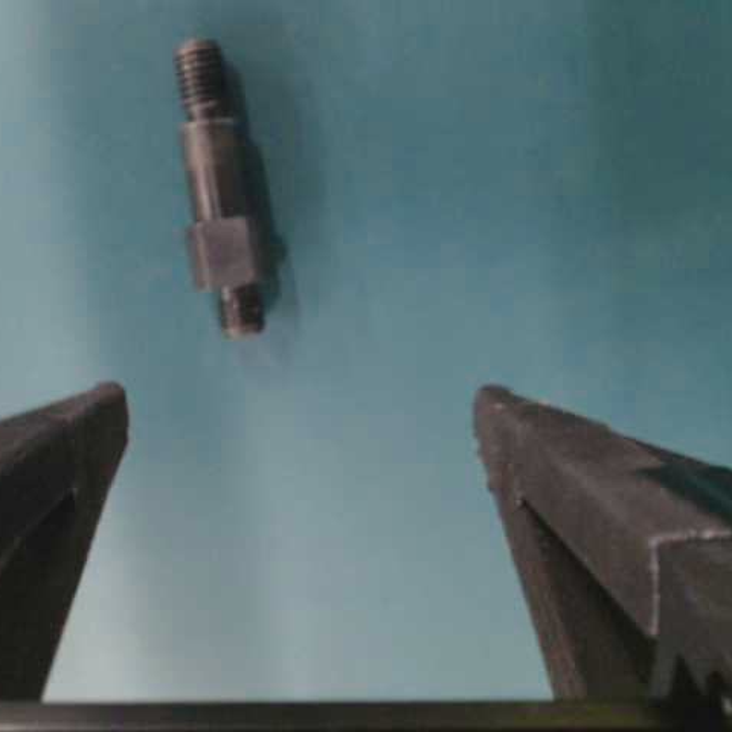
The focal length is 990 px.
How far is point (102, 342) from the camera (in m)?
0.239
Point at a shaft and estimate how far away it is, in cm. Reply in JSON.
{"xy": [221, 189], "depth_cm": 22.0}
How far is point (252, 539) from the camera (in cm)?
24.9
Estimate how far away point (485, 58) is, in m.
0.227
